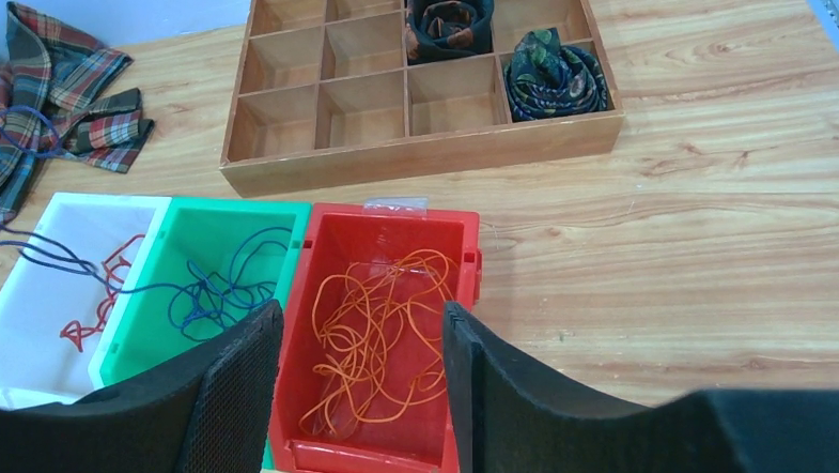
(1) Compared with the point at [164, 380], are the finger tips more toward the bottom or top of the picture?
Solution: top
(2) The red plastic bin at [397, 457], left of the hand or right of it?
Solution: right
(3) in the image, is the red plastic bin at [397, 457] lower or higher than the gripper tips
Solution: lower
